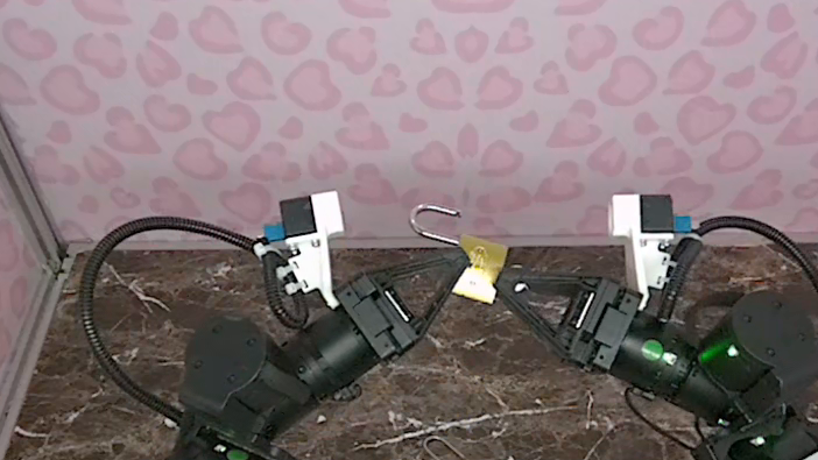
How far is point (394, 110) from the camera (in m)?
1.107
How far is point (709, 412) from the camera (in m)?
0.652
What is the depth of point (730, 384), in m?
0.610
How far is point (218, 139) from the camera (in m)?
1.135
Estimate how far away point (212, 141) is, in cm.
113.8
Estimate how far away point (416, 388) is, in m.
1.078
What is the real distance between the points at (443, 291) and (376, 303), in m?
0.055
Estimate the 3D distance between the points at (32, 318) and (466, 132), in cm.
65.4
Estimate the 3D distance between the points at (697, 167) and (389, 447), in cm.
56.4
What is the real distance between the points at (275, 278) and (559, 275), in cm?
21.1
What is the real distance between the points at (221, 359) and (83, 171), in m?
0.718
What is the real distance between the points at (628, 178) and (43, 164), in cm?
78.6
